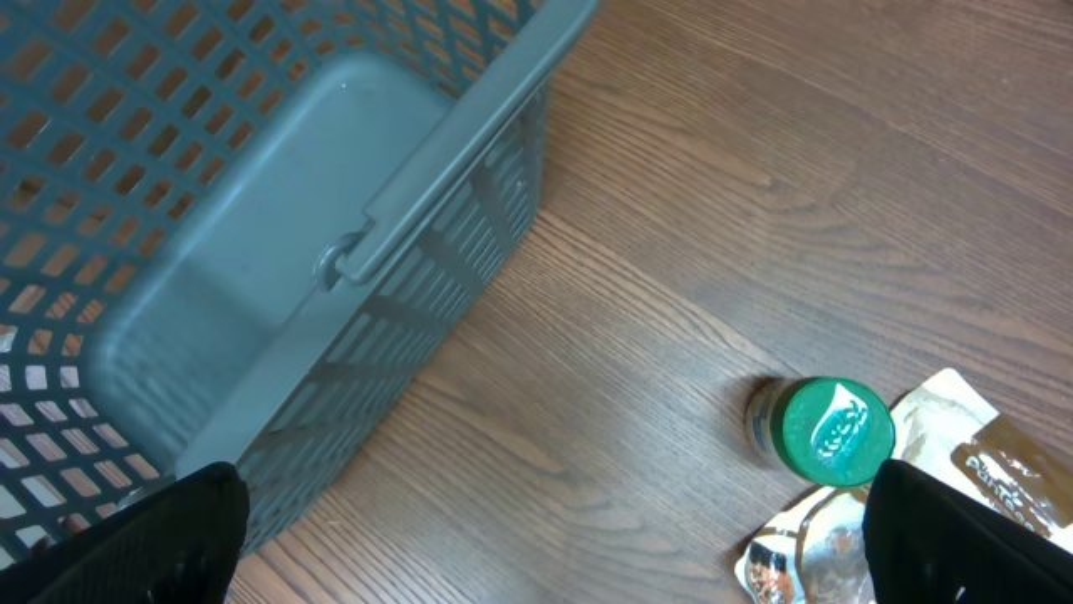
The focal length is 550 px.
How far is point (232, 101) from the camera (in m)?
0.404
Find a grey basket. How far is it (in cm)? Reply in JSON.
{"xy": [274, 158], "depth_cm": 44.5}
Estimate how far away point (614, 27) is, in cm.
47.4
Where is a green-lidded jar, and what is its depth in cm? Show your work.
Pixel: (817, 418)
Edge pixels: (820, 378), (820, 484)
Span in the image = 484 - 378 = 106 px
Actual span: about 6.2 cm
Distance from the camera = focal length * actual span / span in the image = 550 * 6.2 / 106 = 32.2 cm
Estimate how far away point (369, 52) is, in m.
0.446
